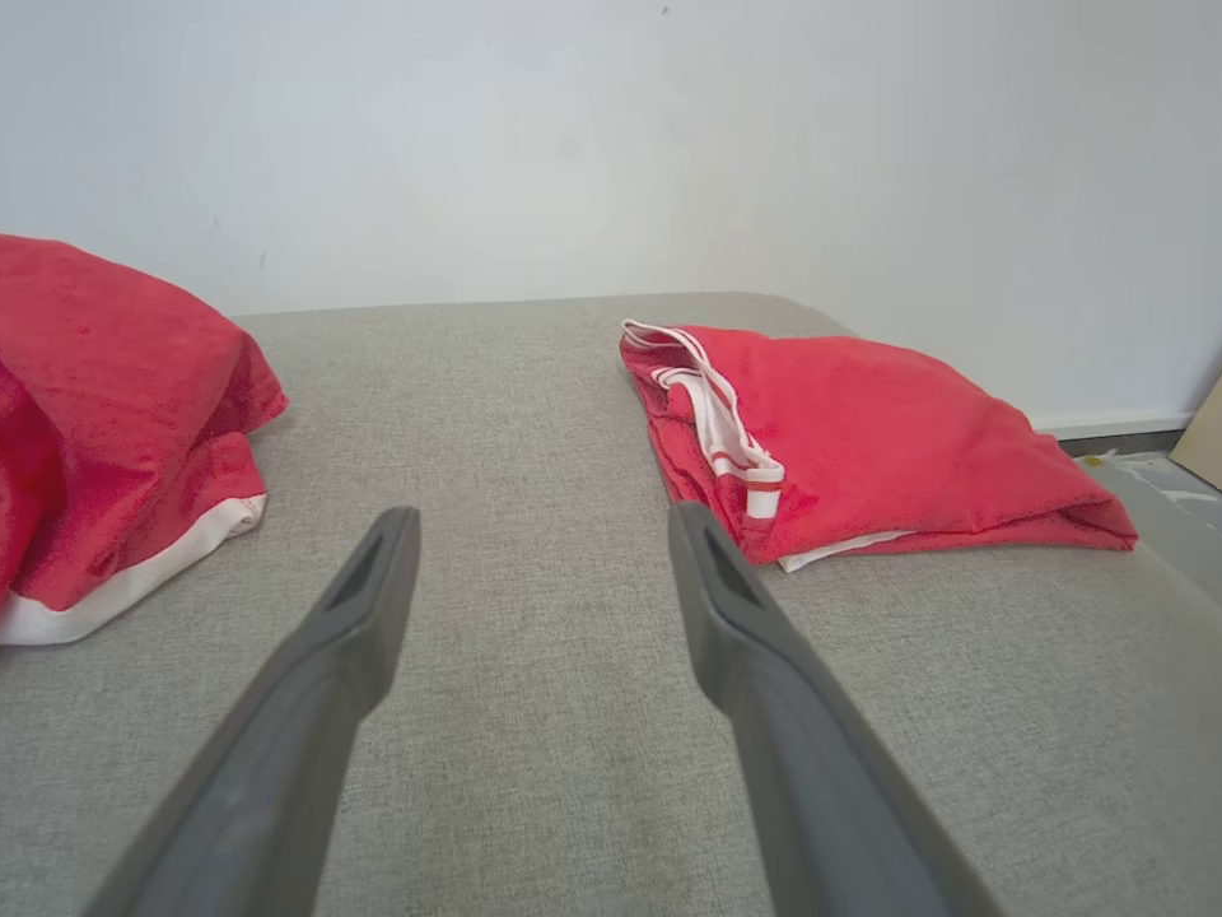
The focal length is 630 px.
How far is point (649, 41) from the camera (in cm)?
54.7
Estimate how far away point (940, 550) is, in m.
0.259
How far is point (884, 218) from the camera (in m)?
0.672
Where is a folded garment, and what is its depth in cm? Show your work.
Location: (872, 432)
Edge pixels: (652, 441), (1085, 474)
Span in pixels = √((1085 - 652)² + (474 - 441)²) = 434 px
Actual span ≈ 19.1 cm
Distance = focal length × actual span / span in pixels = 630 × 19.1 / 434 = 27.7 cm
